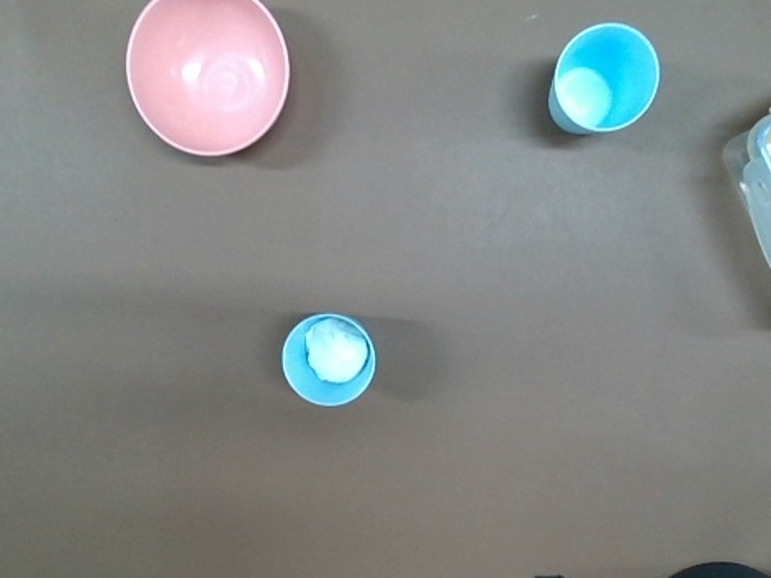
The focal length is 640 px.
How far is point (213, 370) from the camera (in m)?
0.613
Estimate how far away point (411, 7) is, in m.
0.539
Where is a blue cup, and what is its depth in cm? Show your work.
Location: (608, 69)
Edge pixels: (604, 23), (604, 131)
Span in pixels = 131 − 23 = 108 px
Actual span ≈ 8.3 cm
Depth = focal length × actual span / span in pixels = 640 × 8.3 / 108 = 49.2 cm
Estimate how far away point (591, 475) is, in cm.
60.9
